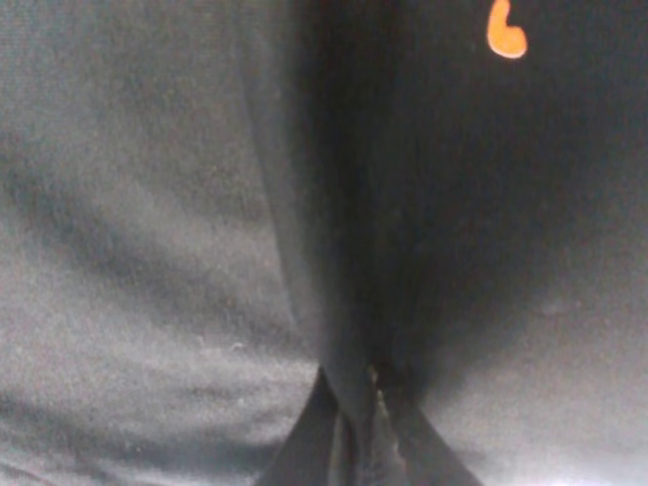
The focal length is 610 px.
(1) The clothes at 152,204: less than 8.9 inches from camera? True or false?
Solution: true
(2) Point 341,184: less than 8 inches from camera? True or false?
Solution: true
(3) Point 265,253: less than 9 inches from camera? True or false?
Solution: true
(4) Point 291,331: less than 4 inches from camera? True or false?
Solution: false
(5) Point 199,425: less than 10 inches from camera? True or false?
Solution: true
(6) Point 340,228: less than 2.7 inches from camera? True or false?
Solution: false
